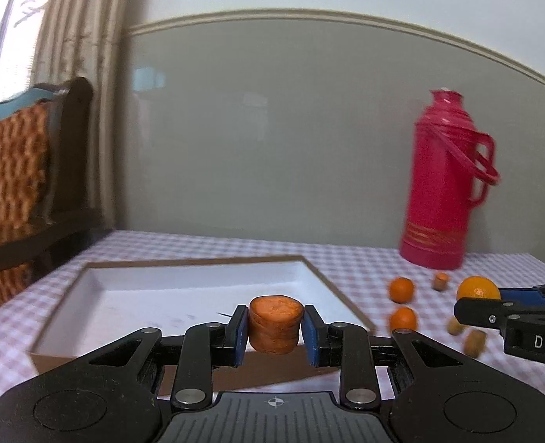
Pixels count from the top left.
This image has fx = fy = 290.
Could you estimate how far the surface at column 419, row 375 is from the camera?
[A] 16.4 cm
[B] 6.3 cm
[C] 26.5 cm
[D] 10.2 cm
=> B
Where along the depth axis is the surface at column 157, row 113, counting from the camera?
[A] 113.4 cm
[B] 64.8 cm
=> B
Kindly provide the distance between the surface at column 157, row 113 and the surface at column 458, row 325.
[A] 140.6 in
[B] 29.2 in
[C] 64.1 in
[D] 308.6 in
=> B
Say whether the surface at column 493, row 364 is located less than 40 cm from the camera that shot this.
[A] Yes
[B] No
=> A
